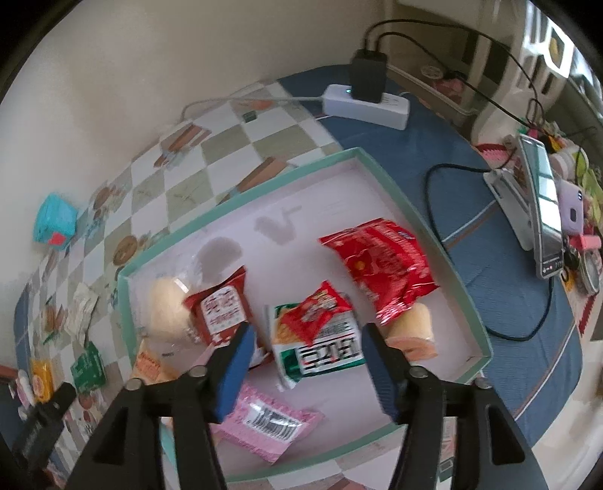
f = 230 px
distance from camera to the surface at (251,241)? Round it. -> The surface at (251,241) sits about 21 centimeters away.
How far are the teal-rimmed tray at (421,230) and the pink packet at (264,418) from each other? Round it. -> The distance is about 19 centimeters.
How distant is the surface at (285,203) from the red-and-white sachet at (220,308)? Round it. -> Just about 12 centimeters.
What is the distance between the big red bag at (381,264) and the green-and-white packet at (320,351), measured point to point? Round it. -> Straight line: 7 centimeters.
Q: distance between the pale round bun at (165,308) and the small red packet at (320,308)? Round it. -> Around 12 centimeters.
